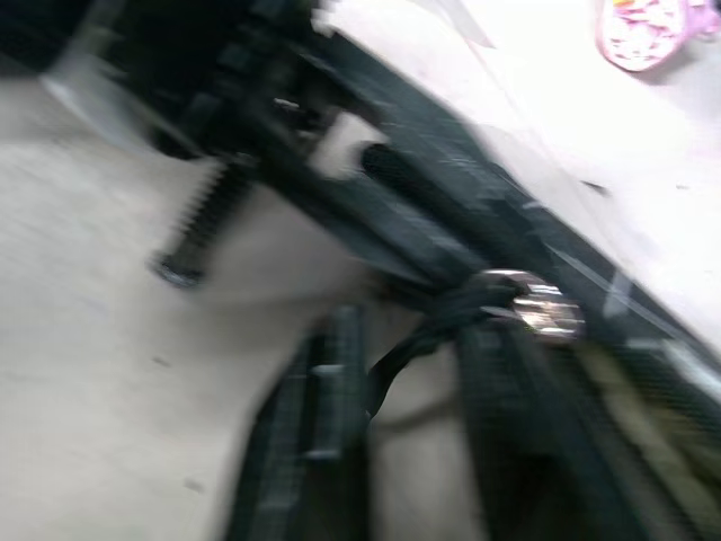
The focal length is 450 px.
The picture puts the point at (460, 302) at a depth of 82 millimeters.
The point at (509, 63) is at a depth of 249 millimeters.
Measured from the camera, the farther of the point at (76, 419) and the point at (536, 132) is the point at (536, 132).
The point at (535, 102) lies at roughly 236 millimeters from the camera.
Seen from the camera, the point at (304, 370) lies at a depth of 73 millimeters.
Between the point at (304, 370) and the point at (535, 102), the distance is 221 millimeters.
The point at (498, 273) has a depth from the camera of 83 millimeters.
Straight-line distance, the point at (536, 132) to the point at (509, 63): 55 millimeters.
